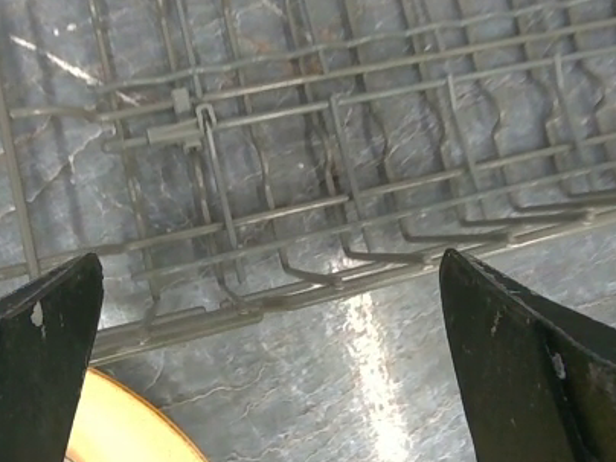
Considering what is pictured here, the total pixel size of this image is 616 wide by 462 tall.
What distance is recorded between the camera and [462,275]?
13.5cm

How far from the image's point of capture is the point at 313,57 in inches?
11.03

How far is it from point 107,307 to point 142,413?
5.1 centimetres

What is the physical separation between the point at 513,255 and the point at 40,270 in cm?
22.0

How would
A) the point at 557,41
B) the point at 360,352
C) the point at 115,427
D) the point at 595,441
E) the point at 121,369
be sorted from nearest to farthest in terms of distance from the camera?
1. the point at 595,441
2. the point at 115,427
3. the point at 121,369
4. the point at 360,352
5. the point at 557,41

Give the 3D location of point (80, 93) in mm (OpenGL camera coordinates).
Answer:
(-102, 61, -259)

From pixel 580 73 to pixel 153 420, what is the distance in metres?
0.263

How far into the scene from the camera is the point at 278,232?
27.4cm

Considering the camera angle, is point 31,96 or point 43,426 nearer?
point 43,426

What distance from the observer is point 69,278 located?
0.125 meters

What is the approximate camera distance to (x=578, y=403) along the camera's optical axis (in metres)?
0.086

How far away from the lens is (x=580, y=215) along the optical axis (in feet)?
0.678

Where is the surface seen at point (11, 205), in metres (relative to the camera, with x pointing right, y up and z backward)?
(-0.130, 0.011, -0.253)

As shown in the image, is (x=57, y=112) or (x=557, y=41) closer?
(x=57, y=112)

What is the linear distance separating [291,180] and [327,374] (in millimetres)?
90

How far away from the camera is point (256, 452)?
0.888ft

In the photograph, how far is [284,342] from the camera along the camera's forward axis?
0.274 metres

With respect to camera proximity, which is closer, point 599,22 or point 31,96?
point 31,96

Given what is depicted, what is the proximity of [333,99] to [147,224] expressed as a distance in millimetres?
103

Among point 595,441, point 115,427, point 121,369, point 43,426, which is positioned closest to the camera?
point 595,441

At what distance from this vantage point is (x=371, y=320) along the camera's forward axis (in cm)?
28.2

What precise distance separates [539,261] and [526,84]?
0.089 m

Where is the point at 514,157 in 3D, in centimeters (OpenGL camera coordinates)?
(10.1, 3.6, -29.6)
